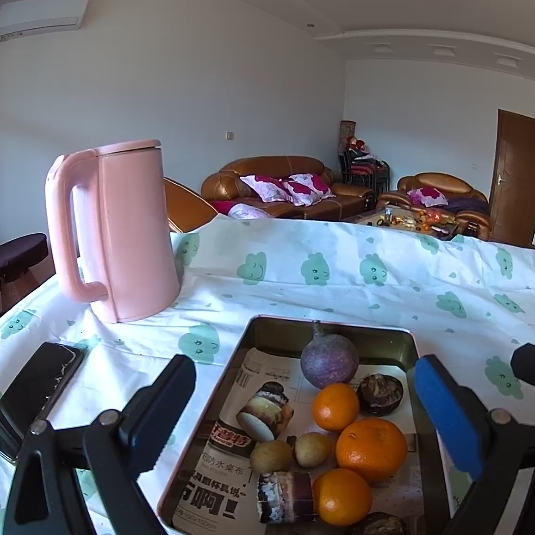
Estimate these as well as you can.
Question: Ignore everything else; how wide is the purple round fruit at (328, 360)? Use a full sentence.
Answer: The span of the purple round fruit at (328, 360) from edge to edge is 4.6cm.

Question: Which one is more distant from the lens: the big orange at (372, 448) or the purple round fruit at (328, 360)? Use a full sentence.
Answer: Of the big orange at (372, 448) and the purple round fruit at (328, 360), the one with the larger depth is the purple round fruit.

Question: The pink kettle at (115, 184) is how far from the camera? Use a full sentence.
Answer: The range from the camera to the pink kettle at (115, 184) is 24.7cm.

